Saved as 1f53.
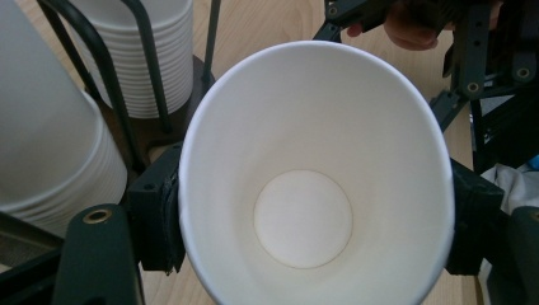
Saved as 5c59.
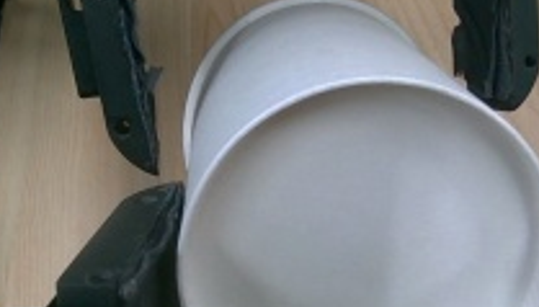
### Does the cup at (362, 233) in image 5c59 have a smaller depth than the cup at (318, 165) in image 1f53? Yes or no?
yes

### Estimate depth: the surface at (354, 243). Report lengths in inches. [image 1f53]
4.2 inches

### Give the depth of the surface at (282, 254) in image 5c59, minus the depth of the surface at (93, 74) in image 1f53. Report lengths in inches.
-4.5 inches

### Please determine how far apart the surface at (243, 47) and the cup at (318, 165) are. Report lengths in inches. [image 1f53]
8.6 inches

